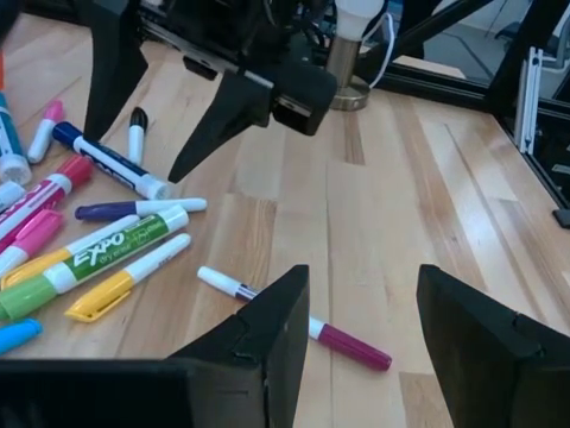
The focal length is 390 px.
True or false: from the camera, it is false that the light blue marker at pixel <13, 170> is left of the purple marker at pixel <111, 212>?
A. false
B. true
A
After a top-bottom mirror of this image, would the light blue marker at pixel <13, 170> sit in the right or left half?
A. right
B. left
B
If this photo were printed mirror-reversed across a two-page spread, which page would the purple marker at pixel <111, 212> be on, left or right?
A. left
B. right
B
